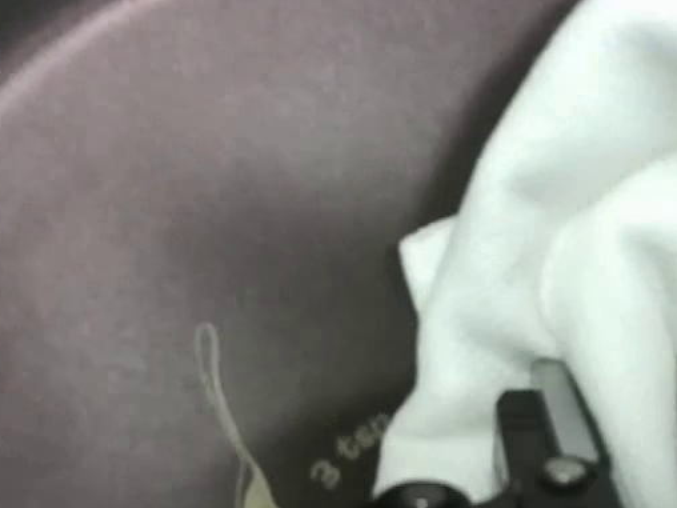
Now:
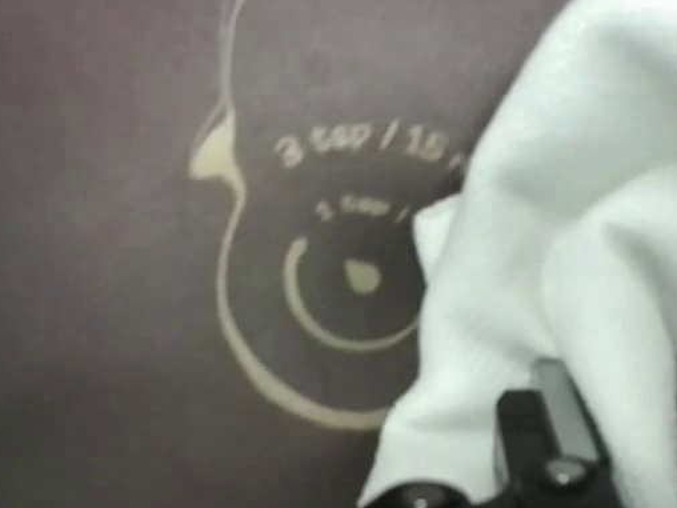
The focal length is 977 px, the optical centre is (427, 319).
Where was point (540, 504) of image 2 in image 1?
on the gripper
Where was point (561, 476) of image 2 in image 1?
on the gripper
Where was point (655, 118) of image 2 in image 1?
moved
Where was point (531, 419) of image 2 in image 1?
on the gripper
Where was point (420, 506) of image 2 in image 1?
on the gripper
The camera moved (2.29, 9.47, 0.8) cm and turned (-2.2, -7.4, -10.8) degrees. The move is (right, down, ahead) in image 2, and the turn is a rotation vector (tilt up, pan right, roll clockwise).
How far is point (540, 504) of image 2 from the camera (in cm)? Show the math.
Match in image 1: it moves with the camera, so can't triangulate
Depth ≈ 12.1 cm
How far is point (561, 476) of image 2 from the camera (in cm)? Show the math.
Match in image 1: it moves with the camera, so can't triangulate
Depth ≈ 12.7 cm
